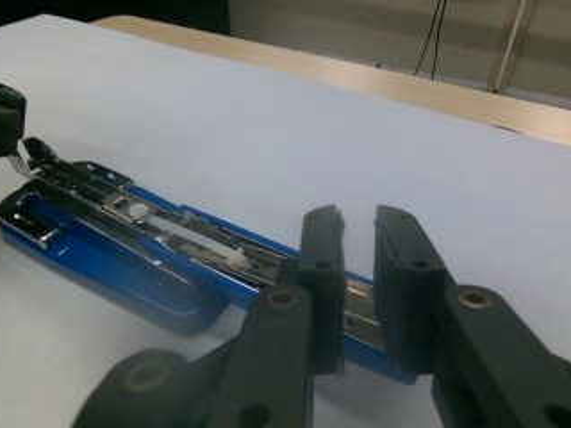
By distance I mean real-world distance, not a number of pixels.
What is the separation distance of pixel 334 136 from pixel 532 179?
0.414 feet

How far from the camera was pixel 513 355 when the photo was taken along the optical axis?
50mm

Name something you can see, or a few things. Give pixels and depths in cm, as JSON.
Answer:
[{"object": "stapler", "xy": [124, 245], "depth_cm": 17.1}]

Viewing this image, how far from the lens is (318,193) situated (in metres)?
0.220

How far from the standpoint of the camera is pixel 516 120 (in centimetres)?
30.5

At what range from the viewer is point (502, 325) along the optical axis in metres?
0.056

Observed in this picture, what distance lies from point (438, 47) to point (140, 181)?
125.7 centimetres

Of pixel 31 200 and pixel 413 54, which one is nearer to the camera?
pixel 31 200

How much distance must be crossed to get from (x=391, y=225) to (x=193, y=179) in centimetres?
17.3

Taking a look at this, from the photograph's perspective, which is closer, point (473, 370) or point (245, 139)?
point (473, 370)

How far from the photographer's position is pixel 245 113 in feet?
0.964

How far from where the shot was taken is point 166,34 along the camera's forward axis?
0.498 meters

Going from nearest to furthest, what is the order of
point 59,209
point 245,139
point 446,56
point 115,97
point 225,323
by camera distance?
point 225,323
point 59,209
point 245,139
point 115,97
point 446,56

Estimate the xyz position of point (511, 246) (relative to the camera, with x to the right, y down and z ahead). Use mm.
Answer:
(111, 16, 180)

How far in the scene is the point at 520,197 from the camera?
0.205 meters

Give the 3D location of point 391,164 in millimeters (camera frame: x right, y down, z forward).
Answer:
(66, -30, 235)

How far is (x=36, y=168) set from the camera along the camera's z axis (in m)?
0.197

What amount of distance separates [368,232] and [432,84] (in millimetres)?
238
